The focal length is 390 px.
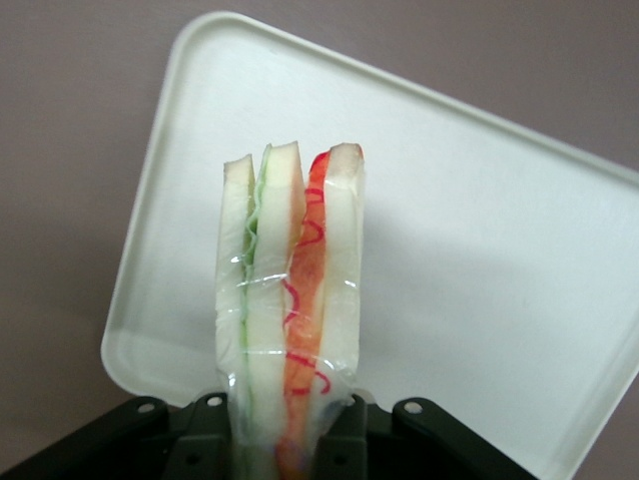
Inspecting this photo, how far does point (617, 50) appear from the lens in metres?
0.247

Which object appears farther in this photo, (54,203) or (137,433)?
(54,203)

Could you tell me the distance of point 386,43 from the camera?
24.4 cm

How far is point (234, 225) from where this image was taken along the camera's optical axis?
0.420ft

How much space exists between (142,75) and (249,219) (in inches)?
7.00

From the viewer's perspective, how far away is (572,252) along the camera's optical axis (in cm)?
27.6

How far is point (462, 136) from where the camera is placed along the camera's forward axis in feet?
0.841

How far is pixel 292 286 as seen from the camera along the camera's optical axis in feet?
0.373

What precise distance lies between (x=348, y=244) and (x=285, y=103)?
0.159m

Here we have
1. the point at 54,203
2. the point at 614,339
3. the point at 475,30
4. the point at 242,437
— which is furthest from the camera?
the point at 614,339

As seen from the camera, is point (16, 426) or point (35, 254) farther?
point (16, 426)

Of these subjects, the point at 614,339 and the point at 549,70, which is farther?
the point at 614,339

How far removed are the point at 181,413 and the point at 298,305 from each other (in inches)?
1.76

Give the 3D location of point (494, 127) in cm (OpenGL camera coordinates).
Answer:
(11.5, 7.4, -25.6)

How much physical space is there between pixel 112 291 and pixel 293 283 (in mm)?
218

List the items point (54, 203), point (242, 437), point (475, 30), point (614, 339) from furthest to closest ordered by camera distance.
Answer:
point (614, 339) > point (54, 203) > point (475, 30) > point (242, 437)

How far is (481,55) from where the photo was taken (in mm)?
246

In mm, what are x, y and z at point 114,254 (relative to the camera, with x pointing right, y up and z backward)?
(-144, -10, -272)

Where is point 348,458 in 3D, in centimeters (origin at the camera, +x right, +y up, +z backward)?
(0.6, -4.9, -8.6)

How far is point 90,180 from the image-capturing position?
26.0cm

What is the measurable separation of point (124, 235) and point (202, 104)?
0.105 meters

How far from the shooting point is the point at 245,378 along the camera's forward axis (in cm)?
10.4

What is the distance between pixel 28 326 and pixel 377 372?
0.260 meters
